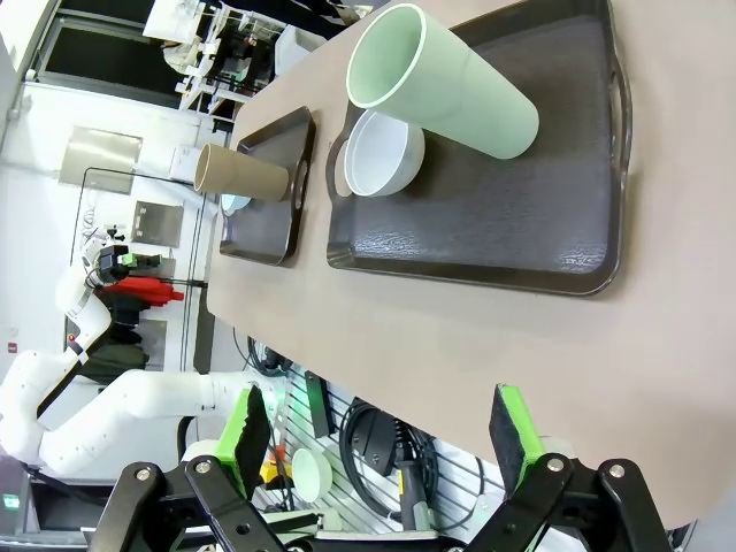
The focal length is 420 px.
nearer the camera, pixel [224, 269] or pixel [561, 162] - Pixel [561, 162]
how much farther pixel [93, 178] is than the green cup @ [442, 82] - 304.7 cm
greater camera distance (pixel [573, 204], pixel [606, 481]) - Pixel [573, 204]
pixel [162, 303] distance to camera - 367.0 cm
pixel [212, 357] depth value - 383.6 cm
